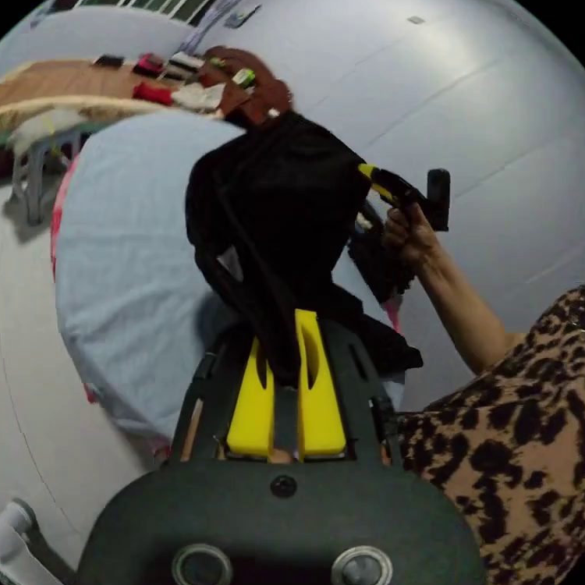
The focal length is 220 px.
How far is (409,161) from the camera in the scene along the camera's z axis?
3.624ft

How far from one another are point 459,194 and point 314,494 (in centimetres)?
146.8

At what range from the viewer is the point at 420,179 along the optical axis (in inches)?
43.07

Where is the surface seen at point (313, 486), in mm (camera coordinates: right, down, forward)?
(6, 48, 41)

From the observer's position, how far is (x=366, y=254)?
3.265 ft

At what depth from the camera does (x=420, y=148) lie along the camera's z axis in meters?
1.04

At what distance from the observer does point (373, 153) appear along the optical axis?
1.22 metres

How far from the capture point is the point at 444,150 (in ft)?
3.17

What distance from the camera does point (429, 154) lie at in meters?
1.02

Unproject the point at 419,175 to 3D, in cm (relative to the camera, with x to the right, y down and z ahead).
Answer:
(75.0, -70.7, 109.2)

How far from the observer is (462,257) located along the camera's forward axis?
1.03 meters

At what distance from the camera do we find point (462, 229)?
1.01 metres

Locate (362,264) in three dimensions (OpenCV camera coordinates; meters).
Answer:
(0.329, -0.135, 1.009)
